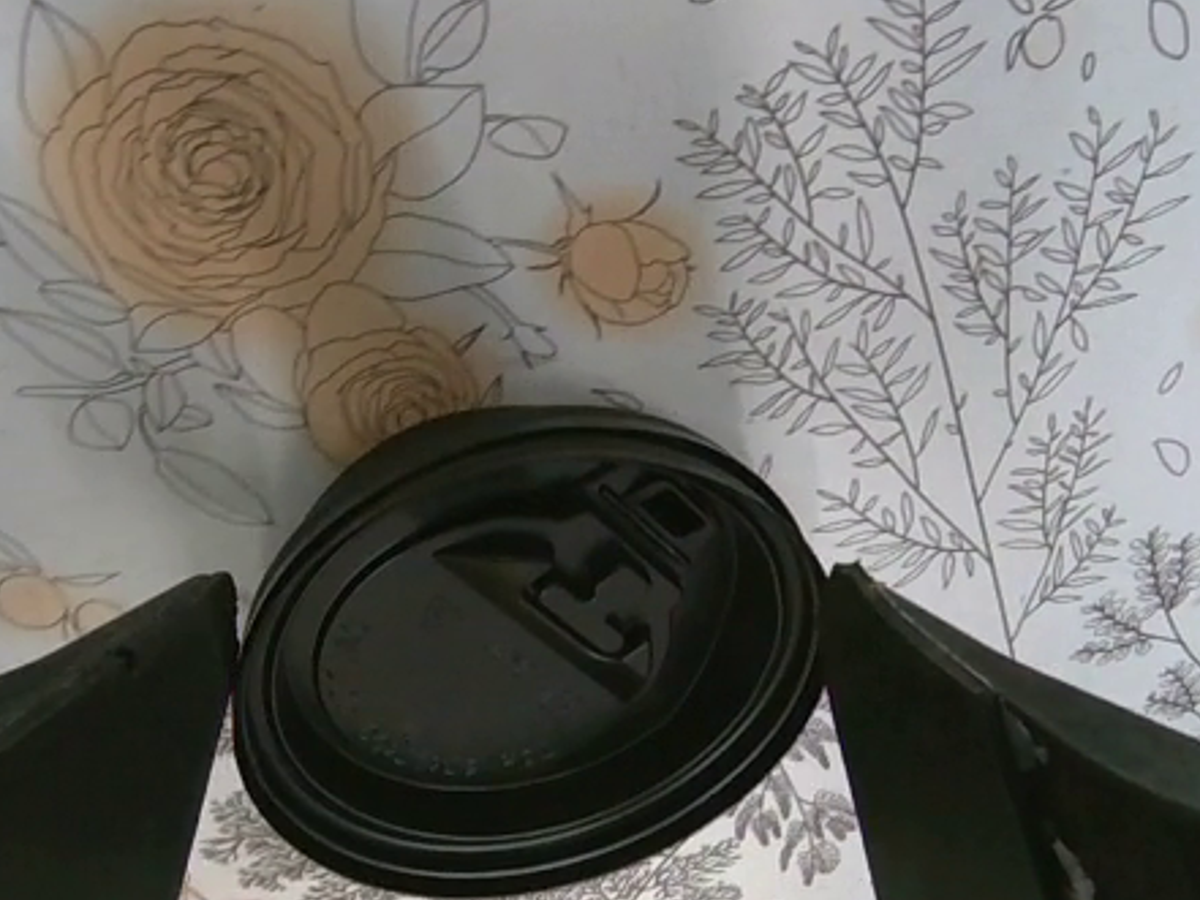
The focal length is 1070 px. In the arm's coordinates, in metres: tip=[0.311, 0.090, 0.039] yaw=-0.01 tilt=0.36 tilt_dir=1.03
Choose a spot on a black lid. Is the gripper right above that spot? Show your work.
Black lid: pixel (526, 656)
Where the gripper would land: (514, 548)
Gap right in the picture ~ 0.001 m
Gap up in the picture ~ -0.022 m
Picture right, in the arm's axes = (cos(yaw), sin(yaw)) = (cos(-0.01), sin(-0.01)) = (1.000, -0.010)
Picture up, in the arm's axes = (-sin(yaw), cos(yaw)) = (0.010, 1.000)
Move = gap right * picture right + gap up * picture up = 0.001 * (1.000, -0.010) + (-0.022) * (0.010, 1.000) = (0.001, -0.022) m
Goal = tip + move = (0.311, 0.090) + (0.001, -0.022) = (0.312, 0.068) m
Distance to move = sqrt(0.001**2 + (-0.022)**2) = 0.022 m
Lined up (within 0.02 m)? 0.022 >= 0.02, so no
